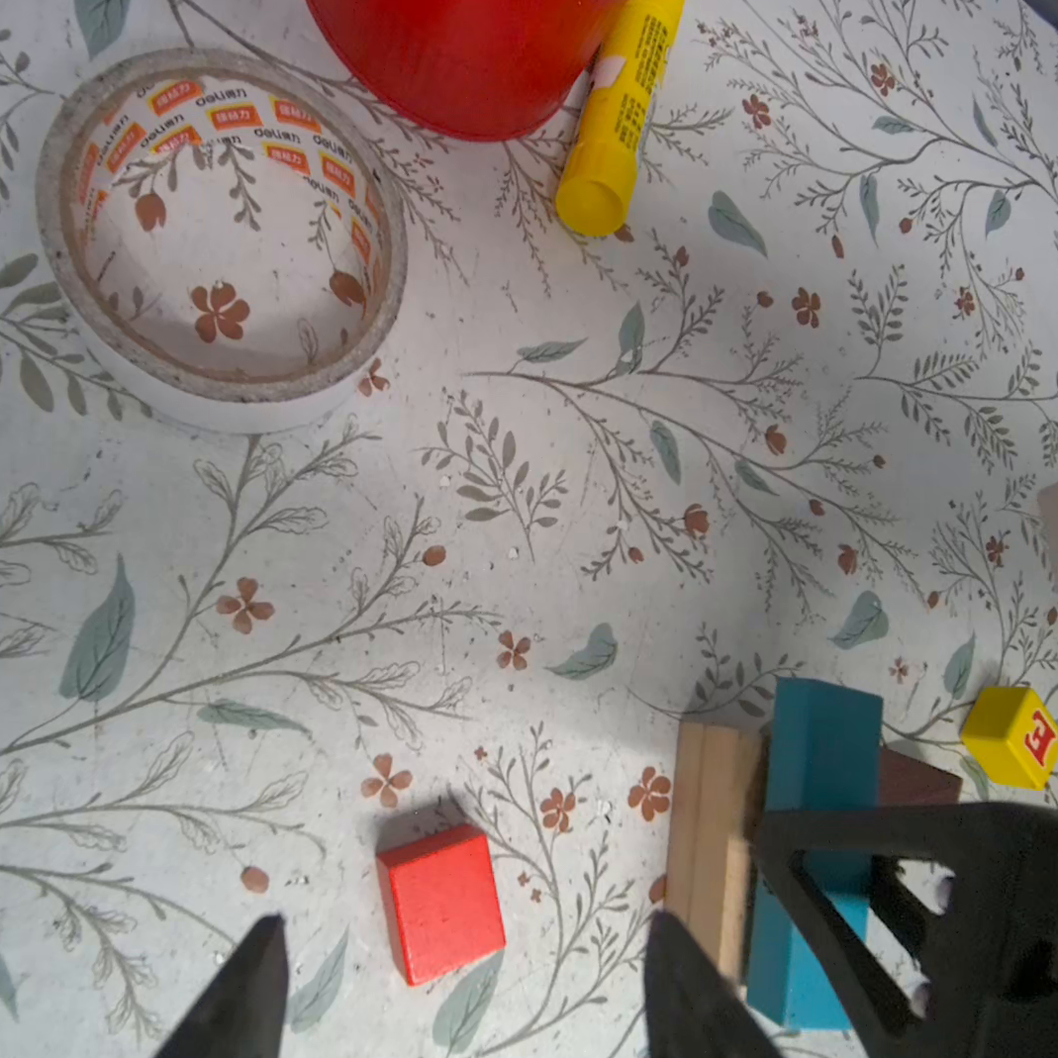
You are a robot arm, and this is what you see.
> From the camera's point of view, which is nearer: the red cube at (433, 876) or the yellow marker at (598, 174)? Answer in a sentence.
Of the red cube at (433, 876) and the yellow marker at (598, 174), the camera is closer to the red cube.
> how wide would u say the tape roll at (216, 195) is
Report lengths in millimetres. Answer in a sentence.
A gripper closing on the tape roll at (216, 195) needs an opening of about 89 millimetres.
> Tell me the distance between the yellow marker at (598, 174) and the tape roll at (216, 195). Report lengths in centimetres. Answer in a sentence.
As the crow flies, the yellow marker at (598, 174) to the tape roll at (216, 195) is 12.2 centimetres.
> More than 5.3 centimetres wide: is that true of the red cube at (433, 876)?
No.
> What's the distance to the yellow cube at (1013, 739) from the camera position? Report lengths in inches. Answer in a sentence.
The camera sees the yellow cube at (1013, 739) at a depth of 10.7 inches.
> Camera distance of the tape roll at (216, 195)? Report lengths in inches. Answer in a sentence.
The depth of the tape roll at (216, 195) is 7.7 inches.
